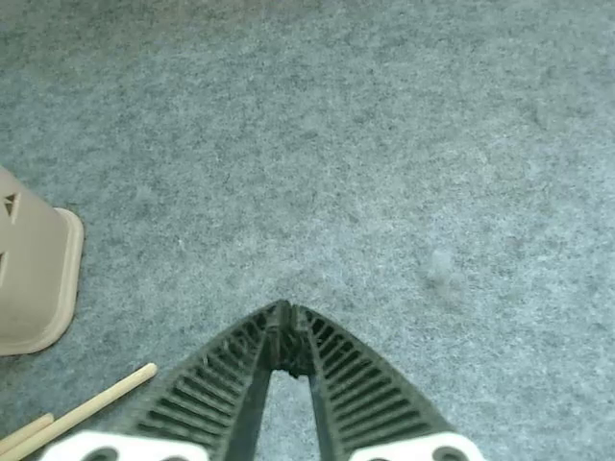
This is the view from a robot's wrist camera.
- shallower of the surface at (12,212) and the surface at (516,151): The surface at (12,212)
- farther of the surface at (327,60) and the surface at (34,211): The surface at (327,60)
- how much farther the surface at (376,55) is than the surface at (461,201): 45 mm
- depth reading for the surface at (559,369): 174 mm
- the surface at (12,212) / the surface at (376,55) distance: 201 mm
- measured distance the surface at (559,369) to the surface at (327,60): 200 mm
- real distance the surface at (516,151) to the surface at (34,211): 227 mm
